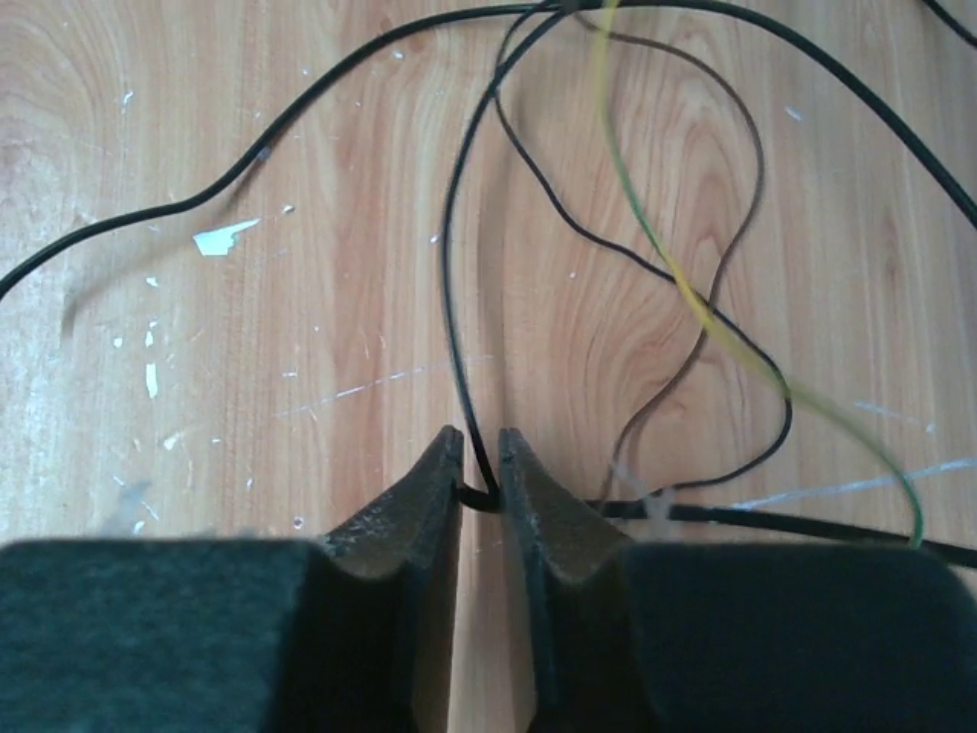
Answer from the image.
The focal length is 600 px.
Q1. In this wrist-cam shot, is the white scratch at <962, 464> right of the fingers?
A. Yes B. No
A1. A

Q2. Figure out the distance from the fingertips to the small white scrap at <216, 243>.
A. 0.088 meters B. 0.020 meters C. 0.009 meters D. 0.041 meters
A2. A

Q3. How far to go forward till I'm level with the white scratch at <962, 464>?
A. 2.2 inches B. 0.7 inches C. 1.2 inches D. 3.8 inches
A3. B

